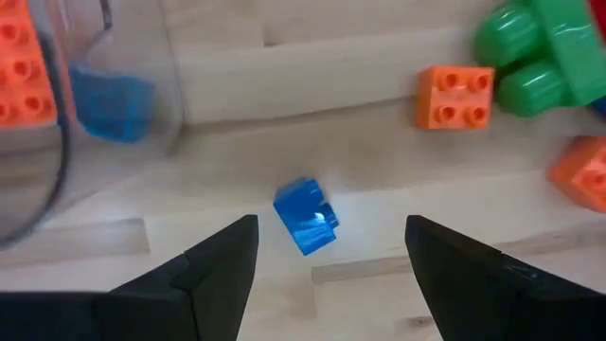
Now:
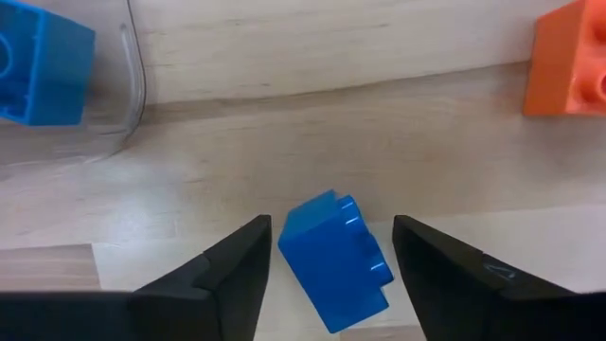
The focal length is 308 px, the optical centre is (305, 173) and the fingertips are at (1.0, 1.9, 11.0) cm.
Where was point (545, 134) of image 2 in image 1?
[429, 138]
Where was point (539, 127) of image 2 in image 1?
[425, 134]
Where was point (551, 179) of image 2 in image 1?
[435, 165]
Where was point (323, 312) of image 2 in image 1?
[300, 241]
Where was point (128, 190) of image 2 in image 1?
[172, 181]
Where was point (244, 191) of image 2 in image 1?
[248, 179]
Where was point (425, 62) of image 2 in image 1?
[359, 96]
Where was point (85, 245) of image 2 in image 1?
[140, 220]
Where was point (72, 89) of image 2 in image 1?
[145, 121]
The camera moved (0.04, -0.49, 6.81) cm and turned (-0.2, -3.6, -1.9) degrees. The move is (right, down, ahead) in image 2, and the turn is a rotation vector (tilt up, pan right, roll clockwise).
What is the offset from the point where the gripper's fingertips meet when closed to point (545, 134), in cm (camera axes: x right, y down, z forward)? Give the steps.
Match in image 1: (429, 138)
Lens distortion: small
Without the rotation = (429, 138) rotated by (0.2, 3.6, 1.9) degrees = (453, 140)
Shift in x = 453 − 545 = -92 px
Pixels from centre = 453 − 305 = 148 px
Depth = (focal length × move right − pixels from centre × move ahead) / shift = (308 × 0.04 − 148 × 6.81) / (-92) = (12.32 − 1007.88) / (-92) = -995.56 / (-92) = 10.8 cm
Right of the camera = (x − centre x) × depth / focal length = (545 − 305) × 10.8 / 308 = 8.4 cm
Down from the camera = (y − centre y) × depth / focal length = (134 − 173) × 10.8 / 308 = -1.4 cm
Offset = (right, down, depth) − fingertips = (8.4, -1.4, 10.8) − (1.0, 1.9, 11.0) = (7.4, -3.3, -0.2) cm
Between the fingers? no
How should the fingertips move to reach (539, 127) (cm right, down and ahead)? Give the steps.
Match in image 1: (425, 134)
Lens distortion: small
Without the rotation = (425, 134) rotated by (0.2, 3.6, 1.9) degrees = (449, 136)
Shift in x = 449 − 539 = -90 px
Pixels from centre = 449 − 305 = 144 px
Depth = (focal length × move right − pixels from centre × move ahead) / shift = (308 × 0.04 − 144 × 6.81) / (-90) = (12.32 − 980.64) / (-90) = -968.32 / (-90) = 10.8 cm
Right of the camera = (x − centre x) × depth / focal length = (539 − 305) × 10.8 / 308 = 8.2 cm
Down from the camera = (y − centre y) × depth / focal length = (127 − 173) × 10.8 / 308 = -1.6 cm
Offset = (right, down, depth) − fingertips = (8.2, -1.6, 10.8) − (1.0, 1.9, 11.0) = (7.2, -3.5, -0.2) cm
Between the fingers? no
